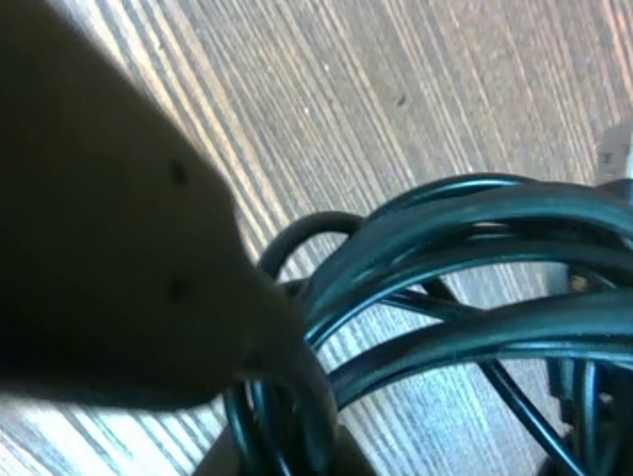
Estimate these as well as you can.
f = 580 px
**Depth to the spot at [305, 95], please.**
19.1 centimeters, roughly.

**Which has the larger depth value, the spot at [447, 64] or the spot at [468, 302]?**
the spot at [468, 302]

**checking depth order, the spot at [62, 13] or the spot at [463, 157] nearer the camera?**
the spot at [62, 13]

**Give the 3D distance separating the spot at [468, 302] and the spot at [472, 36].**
I'd say 9.9 centimeters.

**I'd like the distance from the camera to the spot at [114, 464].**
About 23.4 centimeters.

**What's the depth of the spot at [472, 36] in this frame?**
It's about 19.3 centimeters away.

